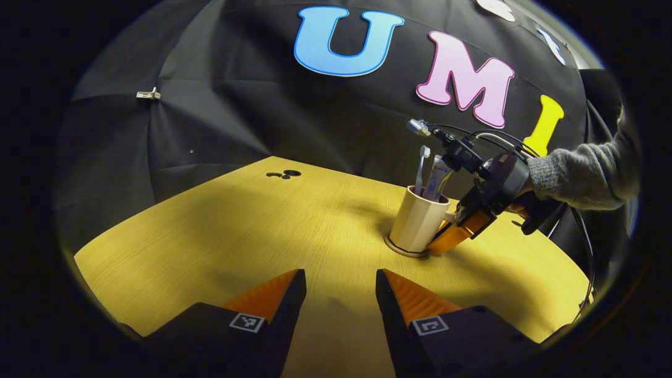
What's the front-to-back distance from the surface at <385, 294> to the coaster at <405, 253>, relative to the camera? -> 190 mm
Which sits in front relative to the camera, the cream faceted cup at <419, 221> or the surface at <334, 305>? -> The surface at <334, 305>
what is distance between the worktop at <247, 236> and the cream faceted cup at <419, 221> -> 266 mm
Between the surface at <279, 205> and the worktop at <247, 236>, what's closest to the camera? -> The worktop at <247, 236>
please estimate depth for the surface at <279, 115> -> 590 mm
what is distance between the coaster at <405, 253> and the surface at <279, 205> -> 261 mm
